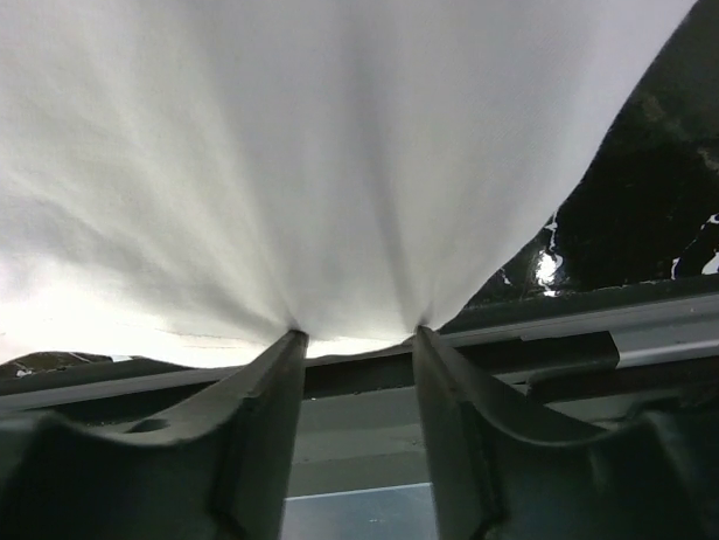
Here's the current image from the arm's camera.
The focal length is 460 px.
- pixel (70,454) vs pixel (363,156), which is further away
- pixel (363,156)
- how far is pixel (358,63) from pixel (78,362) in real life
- My estimate is 14.1 centimeters.
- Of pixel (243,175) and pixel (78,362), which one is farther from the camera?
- Pixel (78,362) is more distant.
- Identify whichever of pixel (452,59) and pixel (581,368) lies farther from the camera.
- My answer is pixel (581,368).
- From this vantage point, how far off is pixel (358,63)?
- Roughly 7.9 centimeters.
